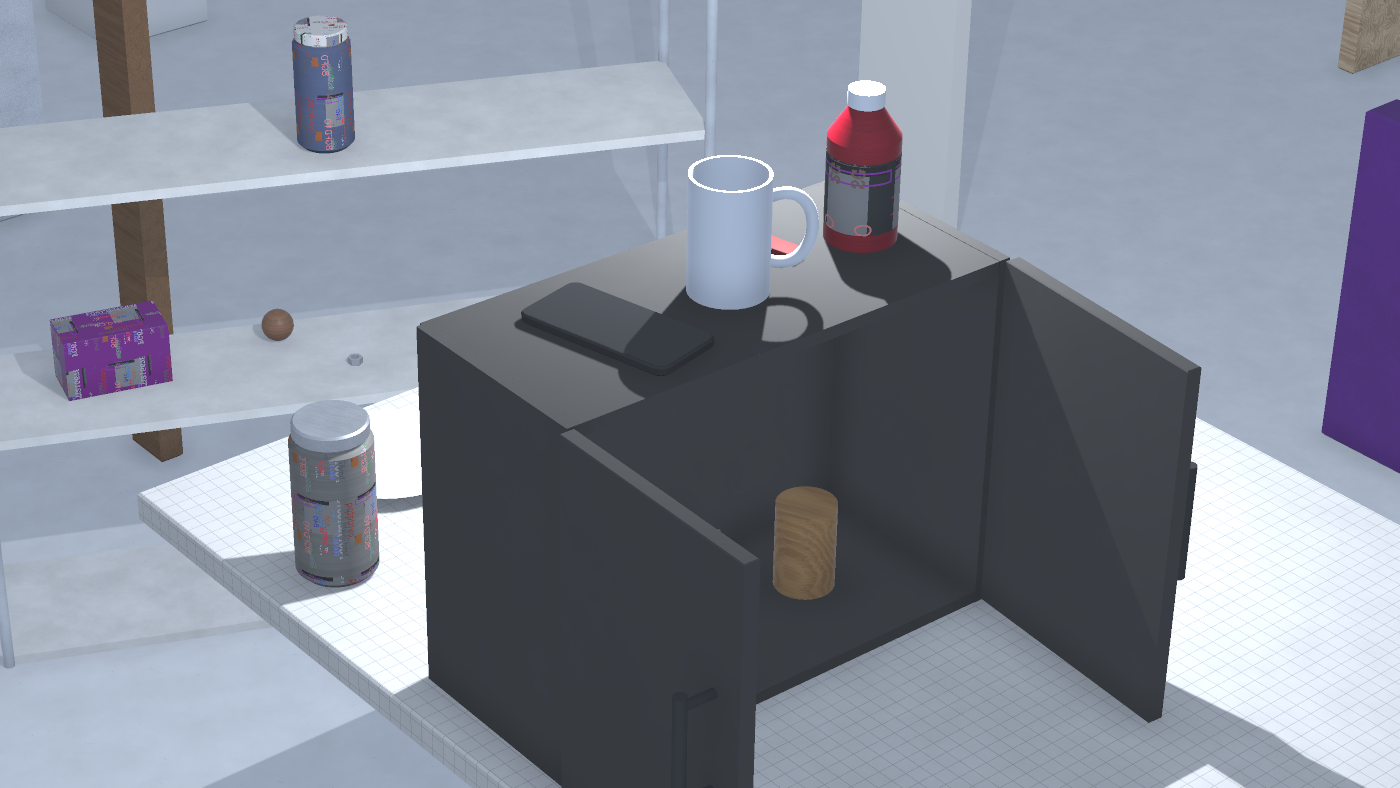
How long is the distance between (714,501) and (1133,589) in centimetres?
39.6

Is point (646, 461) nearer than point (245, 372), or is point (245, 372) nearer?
point (646, 461)

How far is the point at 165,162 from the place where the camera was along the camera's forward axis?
137.61 inches

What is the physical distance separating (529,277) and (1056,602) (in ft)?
7.21

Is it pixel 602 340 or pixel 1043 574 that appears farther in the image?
pixel 1043 574

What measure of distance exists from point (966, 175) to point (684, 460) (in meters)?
2.43

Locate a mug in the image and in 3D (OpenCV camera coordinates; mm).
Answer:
(737, 231), at (28, -123, 2298)

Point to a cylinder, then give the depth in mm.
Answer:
[805, 542], 2523 mm

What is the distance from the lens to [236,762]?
3530 millimetres

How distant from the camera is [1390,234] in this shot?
13.131ft

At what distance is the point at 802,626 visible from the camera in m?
2.52

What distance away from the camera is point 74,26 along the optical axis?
17.634ft

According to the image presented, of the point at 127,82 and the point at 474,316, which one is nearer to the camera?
the point at 474,316

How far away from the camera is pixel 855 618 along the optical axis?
252.8 centimetres

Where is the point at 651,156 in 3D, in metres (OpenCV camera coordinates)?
(-0.079, -0.389, 4.953)

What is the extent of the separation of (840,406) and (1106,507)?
1.072 feet

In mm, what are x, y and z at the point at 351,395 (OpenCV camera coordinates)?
(-419, 2, 3642)

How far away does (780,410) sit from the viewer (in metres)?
2.61

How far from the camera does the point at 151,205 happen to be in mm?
3916
